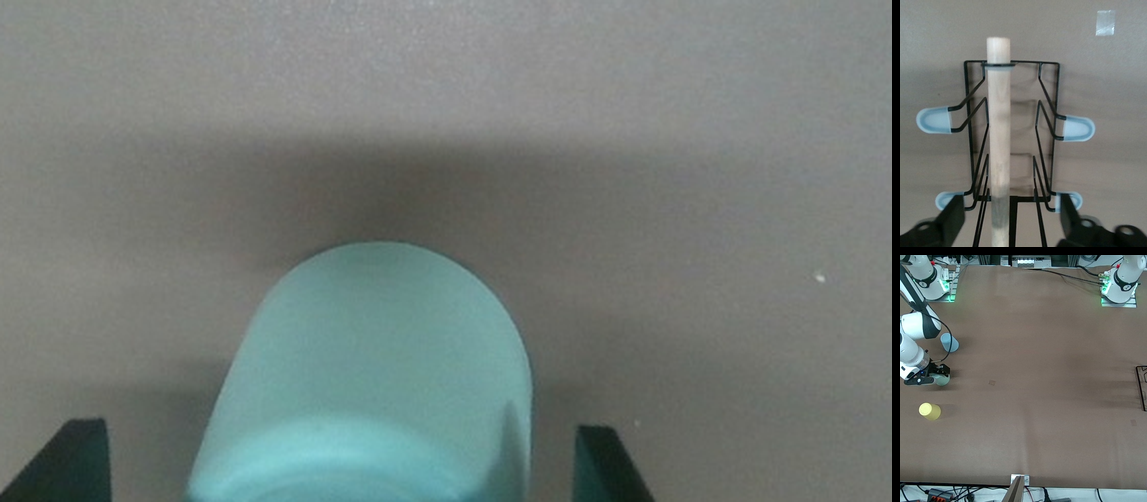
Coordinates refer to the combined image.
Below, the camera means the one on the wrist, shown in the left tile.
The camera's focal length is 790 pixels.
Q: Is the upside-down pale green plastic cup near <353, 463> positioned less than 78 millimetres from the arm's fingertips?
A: Yes
